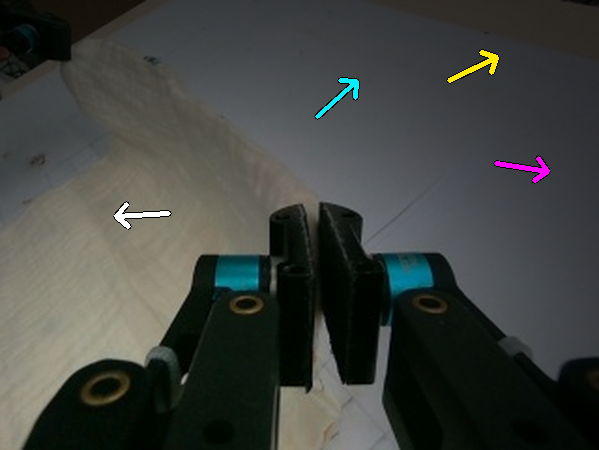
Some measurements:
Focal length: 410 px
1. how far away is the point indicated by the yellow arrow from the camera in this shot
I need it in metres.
about 0.300 m
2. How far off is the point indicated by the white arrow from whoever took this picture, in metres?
about 0.288 m
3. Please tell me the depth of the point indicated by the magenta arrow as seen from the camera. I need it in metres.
about 0.232 m
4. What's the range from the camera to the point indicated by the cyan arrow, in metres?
about 0.320 m
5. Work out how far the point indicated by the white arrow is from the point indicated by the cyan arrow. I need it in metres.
about 0.209 m
